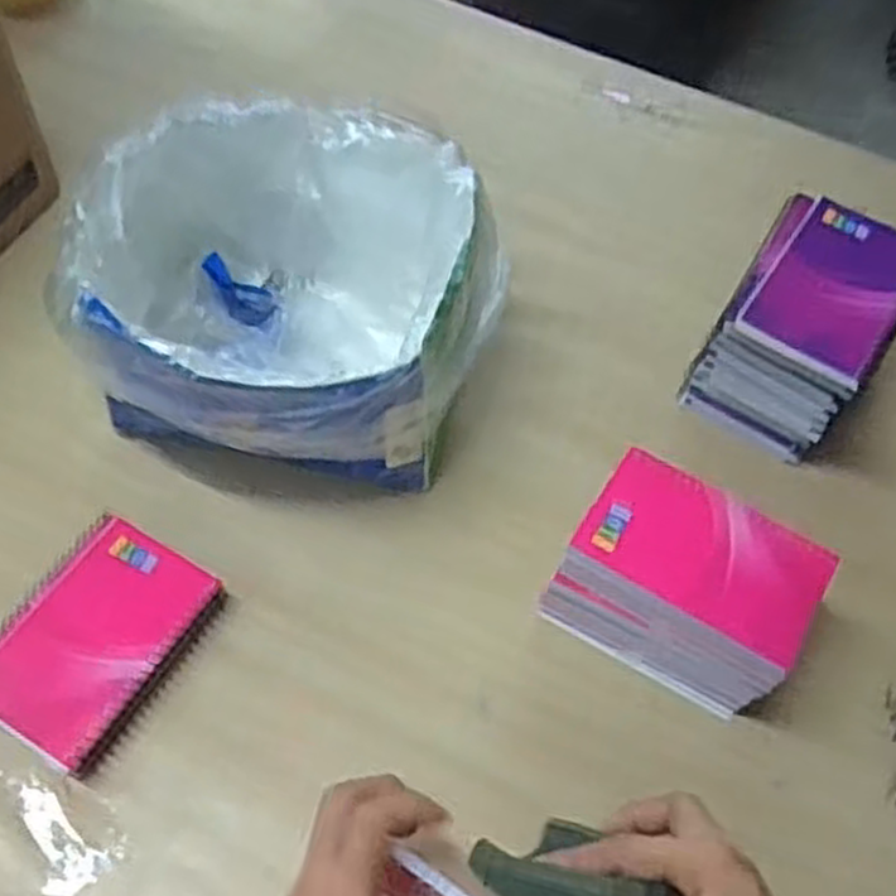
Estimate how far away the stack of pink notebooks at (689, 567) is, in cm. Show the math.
Opposite edges: (576, 527), (801, 652)
Actual size ~ 15.1 cm
Size in the image = sqrt((801 - 576)**2 + (652 - 527)**2) = 257 px
Focal length ~ 1000 px
Depth = focal length * actual size / size in the image = 1000 * 15.1 / 257 = 58.8 cm
